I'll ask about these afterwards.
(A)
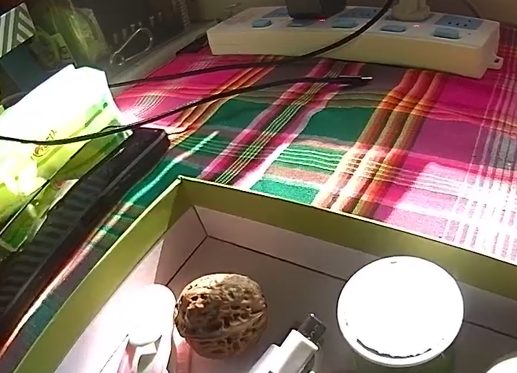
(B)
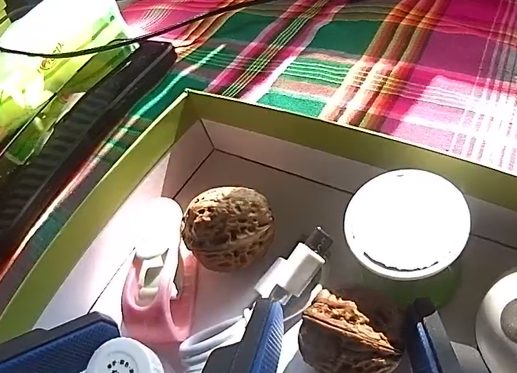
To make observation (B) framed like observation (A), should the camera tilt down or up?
Up.
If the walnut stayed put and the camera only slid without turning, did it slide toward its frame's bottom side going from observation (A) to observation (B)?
Yes.
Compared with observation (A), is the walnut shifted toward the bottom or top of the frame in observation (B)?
Top.
